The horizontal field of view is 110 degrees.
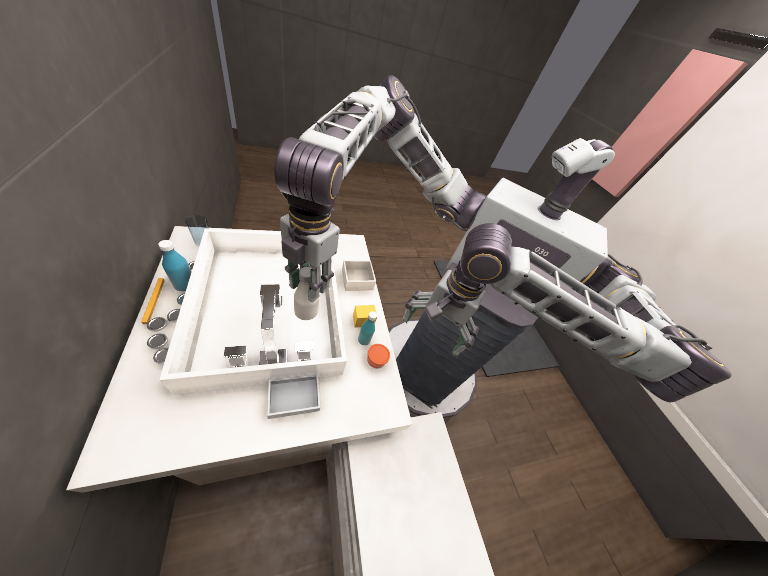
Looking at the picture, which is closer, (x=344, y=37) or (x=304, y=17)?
(x=304, y=17)

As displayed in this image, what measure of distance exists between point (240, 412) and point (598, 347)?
32.76 inches

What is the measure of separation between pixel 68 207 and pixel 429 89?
346.3 centimetres

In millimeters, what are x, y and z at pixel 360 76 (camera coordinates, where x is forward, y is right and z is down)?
(2851, -249, -2242)

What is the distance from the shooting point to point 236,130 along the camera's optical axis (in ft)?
10.765

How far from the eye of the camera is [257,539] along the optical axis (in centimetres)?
110.1

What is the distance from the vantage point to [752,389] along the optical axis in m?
1.192

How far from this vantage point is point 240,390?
0.769 metres

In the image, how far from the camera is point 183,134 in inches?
49.70

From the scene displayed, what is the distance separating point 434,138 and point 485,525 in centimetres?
382.8

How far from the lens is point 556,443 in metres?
1.662

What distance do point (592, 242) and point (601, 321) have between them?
16.66 inches

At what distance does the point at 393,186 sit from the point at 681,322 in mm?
2767

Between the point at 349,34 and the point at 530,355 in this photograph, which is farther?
the point at 349,34

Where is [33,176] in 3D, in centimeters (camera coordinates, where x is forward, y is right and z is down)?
(53.1, -69.1, -22.0)

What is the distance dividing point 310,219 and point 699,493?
2226 mm

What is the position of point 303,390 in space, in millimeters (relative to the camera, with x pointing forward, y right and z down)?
(804, -241, 306)

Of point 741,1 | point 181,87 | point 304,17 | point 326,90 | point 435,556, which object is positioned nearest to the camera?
point 435,556

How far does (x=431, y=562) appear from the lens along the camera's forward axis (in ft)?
2.403

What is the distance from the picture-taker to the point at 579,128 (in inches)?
105.50

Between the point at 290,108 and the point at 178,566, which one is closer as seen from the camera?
the point at 178,566

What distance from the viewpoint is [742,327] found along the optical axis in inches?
47.89

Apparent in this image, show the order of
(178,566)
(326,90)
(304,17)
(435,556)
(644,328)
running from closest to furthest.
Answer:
(644,328)
(435,556)
(178,566)
(304,17)
(326,90)
